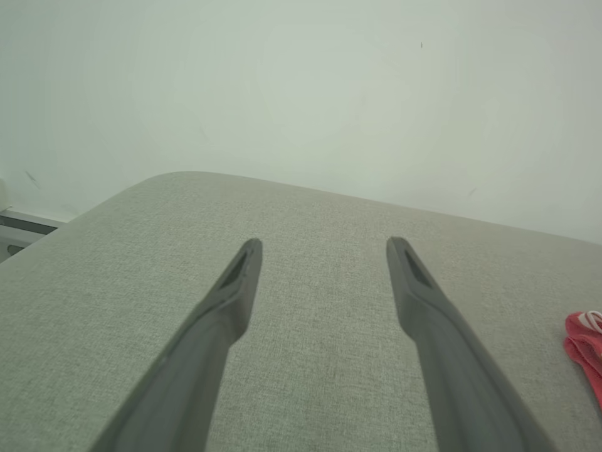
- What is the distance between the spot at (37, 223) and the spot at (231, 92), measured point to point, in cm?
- 63.4 cm or so.
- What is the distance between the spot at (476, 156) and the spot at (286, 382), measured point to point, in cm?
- 58.3 cm or so.
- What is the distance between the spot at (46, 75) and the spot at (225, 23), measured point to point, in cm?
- 41.9 cm or so.
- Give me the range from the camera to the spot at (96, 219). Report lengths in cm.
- Estimated at 36.7 cm.
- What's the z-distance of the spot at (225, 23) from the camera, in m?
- 0.563 m from the camera.
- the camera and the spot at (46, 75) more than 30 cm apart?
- yes
